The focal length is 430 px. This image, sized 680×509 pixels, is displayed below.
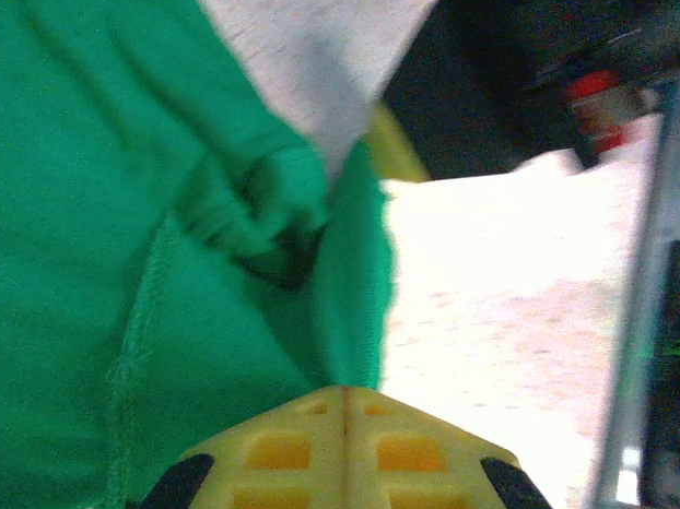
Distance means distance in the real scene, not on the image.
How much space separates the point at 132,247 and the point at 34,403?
0.054 meters

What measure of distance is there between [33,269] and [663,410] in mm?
336

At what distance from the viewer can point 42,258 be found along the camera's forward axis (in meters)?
0.132

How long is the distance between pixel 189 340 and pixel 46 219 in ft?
0.198

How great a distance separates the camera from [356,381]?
0.113m

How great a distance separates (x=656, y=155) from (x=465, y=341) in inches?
10.87

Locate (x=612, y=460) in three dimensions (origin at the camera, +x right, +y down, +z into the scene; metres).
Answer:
(0.151, 0.114, 0.233)

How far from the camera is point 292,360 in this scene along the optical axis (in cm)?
14.0

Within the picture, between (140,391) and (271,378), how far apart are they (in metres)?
0.040

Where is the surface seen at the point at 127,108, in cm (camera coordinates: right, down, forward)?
(-7.7, -5.3, 15.3)

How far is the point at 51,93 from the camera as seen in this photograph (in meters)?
0.148

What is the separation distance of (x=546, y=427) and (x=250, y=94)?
215 millimetres

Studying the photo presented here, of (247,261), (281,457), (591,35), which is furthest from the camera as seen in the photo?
(247,261)

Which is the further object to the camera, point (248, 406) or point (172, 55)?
point (172, 55)

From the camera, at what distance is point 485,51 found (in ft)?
0.435

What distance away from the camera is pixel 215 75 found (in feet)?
0.561

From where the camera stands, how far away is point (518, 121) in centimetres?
13.5

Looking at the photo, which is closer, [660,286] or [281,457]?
[281,457]

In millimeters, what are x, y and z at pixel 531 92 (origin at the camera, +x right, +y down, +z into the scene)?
(59, -50, 130)

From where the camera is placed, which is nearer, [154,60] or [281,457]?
[281,457]

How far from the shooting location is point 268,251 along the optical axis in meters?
0.154

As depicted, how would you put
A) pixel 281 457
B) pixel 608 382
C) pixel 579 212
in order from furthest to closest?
pixel 579 212 → pixel 608 382 → pixel 281 457

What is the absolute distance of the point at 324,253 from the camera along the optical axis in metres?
0.147
